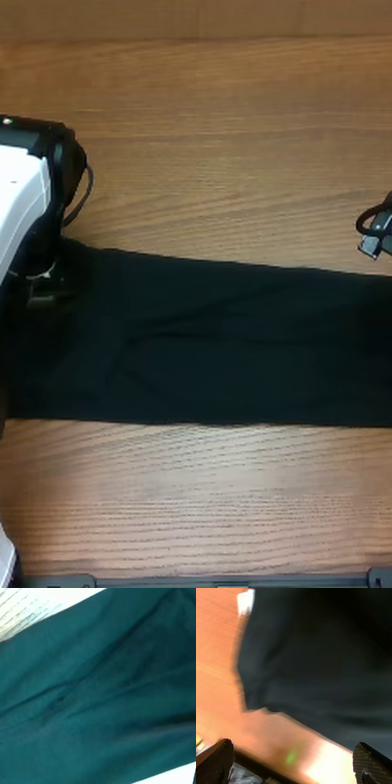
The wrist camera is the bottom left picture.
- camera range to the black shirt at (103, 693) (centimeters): 27.8
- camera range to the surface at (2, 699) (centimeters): 29.6
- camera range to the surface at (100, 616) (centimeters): 25.3
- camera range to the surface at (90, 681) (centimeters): 27.6
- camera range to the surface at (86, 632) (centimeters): 26.0
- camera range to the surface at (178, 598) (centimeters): 23.6
